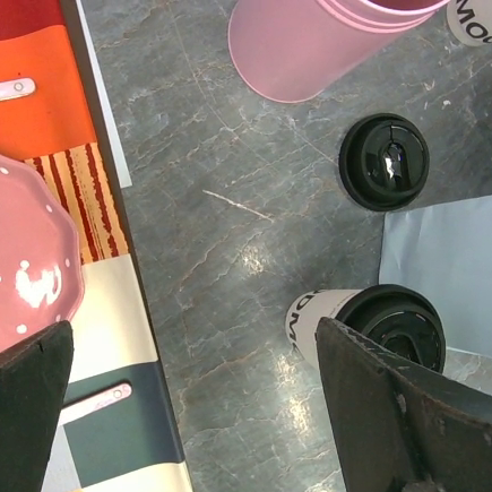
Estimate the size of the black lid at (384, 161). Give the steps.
True size ≈ 8.8 cm
Endpoints: (384, 113), (384, 210)
Size in the image = 210 − 113 = 97 px
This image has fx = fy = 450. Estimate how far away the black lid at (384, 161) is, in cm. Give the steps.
Depth = focal length × true size ÷ size in the image = 450 × 8.8 ÷ 97 = 40.8 cm
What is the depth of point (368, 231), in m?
0.416
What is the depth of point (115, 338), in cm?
37.0
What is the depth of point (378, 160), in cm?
39.3
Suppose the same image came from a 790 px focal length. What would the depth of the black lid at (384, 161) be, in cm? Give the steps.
Depth = focal length × true size ÷ size in the image = 790 × 8.8 ÷ 97 = 71.7 cm
